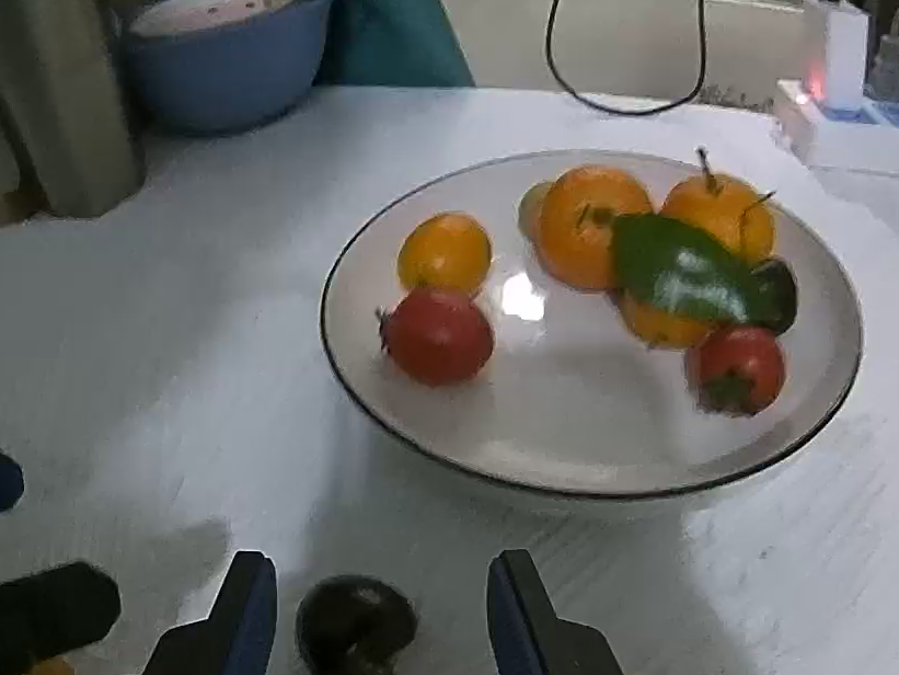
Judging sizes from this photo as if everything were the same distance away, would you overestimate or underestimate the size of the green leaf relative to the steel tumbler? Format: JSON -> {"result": "overestimate"}
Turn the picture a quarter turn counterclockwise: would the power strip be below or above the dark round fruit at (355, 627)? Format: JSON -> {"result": "above"}
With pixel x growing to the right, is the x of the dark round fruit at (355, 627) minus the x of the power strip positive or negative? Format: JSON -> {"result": "negative"}
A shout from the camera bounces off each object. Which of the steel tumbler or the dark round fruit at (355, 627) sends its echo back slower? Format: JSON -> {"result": "the steel tumbler"}
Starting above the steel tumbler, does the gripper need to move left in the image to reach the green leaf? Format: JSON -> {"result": "no"}
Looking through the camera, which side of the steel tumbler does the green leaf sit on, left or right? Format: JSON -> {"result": "right"}
